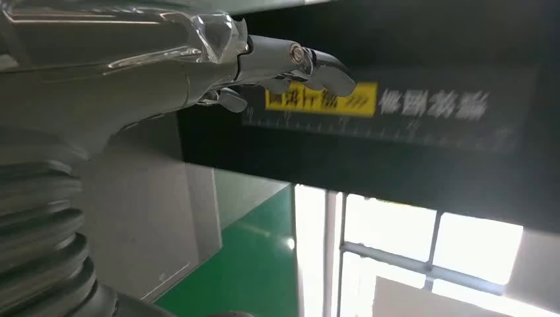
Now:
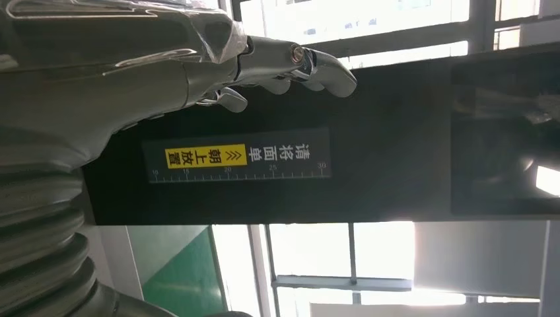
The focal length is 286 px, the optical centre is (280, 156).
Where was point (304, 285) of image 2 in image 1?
[373, 257]
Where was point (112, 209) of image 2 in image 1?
[200, 147]
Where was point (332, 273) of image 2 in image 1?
[405, 252]
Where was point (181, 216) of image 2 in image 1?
[273, 170]
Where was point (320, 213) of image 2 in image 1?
[476, 205]
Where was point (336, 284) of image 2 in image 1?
[408, 266]
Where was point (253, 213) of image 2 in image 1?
[367, 184]
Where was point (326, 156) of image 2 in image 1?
[515, 119]
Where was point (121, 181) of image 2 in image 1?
[212, 116]
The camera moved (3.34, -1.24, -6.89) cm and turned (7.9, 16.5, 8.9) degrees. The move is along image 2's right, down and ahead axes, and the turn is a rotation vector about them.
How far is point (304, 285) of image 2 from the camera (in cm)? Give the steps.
In image 1: (373, 257)
Lens distortion: small
Corrected for the turn = (373, 257) rotated by (-7.9, -16.5, -8.9) degrees = (308, 287)
Disparity in x = 308 - 304 = 4 px, too small to triangulate
Depth ≈ 286.5 cm
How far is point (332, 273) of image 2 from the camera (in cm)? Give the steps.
In image 1: (405, 252)
Lens distortion: small
Corrected for the turn = (405, 252) rotated by (-7.9, -16.5, -8.9) degrees = (335, 274)
Disparity in x = 335 - 332 = 3 px, too small to triangulate
Depth ≈ 280.8 cm
